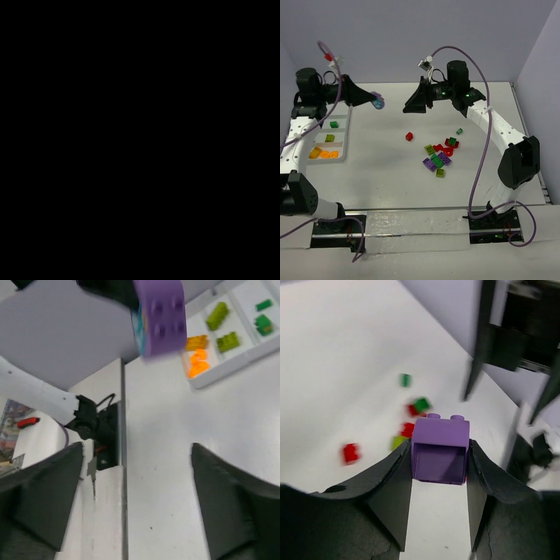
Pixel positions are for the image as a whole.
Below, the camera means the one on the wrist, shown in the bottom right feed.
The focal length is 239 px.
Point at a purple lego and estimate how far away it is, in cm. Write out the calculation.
Location: (441, 435)
Endpoints: (436, 483), (442, 419)
Size in pixels = sqrt((442 - 436)^2 + (483 - 419)^2) = 64 px
Real size: about 3.7 cm
Depth = focal length * real size / size in pixels = 239 * 3.7 / 64 = 13.8 cm
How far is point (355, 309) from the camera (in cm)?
61.2
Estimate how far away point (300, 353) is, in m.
0.469
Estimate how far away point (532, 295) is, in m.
0.232
